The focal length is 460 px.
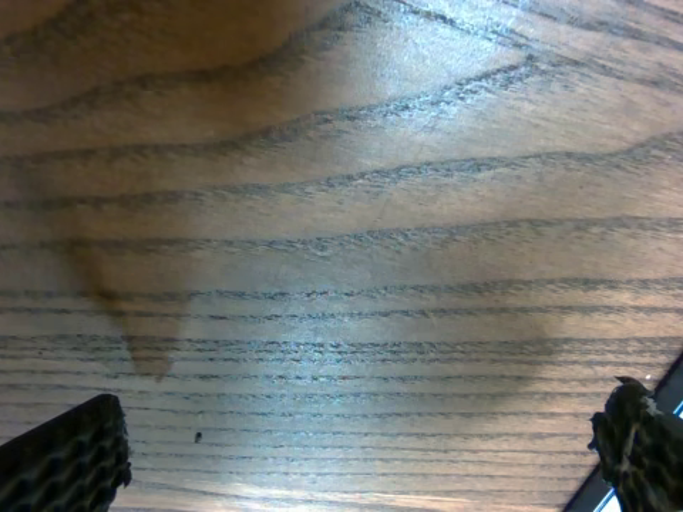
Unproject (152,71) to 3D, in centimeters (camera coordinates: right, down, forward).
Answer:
(-3.2, -3.2, 8.0)

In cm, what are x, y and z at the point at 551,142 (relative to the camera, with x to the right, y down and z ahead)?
(4.2, -2.3, 9.1)

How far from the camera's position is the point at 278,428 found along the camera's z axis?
11.9 cm

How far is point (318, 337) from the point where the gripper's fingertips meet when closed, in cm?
2.0

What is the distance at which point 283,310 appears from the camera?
10.3cm

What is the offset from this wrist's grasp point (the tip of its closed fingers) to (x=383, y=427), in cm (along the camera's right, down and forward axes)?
(1.0, 1.2, 2.7)

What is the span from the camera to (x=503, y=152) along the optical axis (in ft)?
0.30

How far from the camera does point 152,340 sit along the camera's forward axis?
0.342 ft

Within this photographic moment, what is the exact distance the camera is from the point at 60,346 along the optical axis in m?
0.10

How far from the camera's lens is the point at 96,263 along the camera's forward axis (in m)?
0.10

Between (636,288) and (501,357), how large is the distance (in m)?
0.04

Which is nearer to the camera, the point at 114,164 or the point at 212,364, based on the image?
the point at 114,164

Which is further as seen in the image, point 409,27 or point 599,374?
point 599,374

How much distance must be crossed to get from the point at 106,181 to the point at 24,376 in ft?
0.18

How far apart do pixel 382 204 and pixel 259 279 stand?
3.1 centimetres

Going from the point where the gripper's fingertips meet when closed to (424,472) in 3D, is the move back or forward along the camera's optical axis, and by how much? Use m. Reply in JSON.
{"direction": "forward", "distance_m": 0.037}

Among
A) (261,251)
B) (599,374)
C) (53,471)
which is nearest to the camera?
(53,471)

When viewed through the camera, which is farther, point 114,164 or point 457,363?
point 457,363

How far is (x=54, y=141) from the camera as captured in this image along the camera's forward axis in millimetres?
84

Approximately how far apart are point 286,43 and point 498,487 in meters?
0.13

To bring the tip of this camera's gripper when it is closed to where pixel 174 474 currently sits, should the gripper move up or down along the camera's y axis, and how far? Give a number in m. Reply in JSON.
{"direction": "down", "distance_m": 0.025}

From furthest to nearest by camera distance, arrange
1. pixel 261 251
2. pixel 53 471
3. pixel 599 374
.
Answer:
pixel 599 374 > pixel 261 251 > pixel 53 471

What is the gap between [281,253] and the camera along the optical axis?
0.10m

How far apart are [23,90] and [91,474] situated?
70 mm

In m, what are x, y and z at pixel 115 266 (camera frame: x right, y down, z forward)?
(-0.046, 0.002, 0.095)

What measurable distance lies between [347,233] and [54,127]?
0.06 m

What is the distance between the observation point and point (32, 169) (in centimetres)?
8.6
